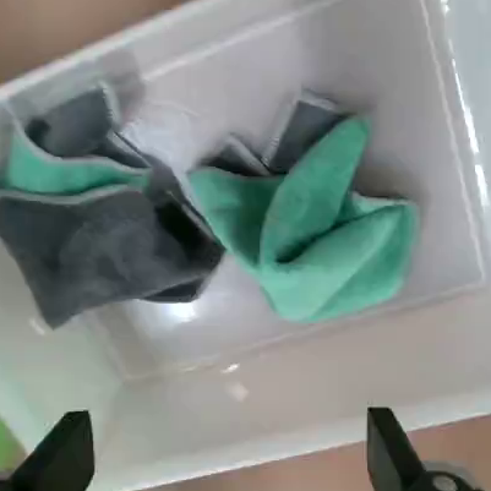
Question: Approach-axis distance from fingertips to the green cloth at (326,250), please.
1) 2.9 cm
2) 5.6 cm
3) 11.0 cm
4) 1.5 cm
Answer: 3

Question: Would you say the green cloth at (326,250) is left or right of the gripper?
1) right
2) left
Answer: 1

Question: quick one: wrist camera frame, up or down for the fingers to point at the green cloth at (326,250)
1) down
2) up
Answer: 2

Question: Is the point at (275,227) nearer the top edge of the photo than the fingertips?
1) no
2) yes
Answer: 2

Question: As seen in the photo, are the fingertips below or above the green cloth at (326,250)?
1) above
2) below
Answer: 2

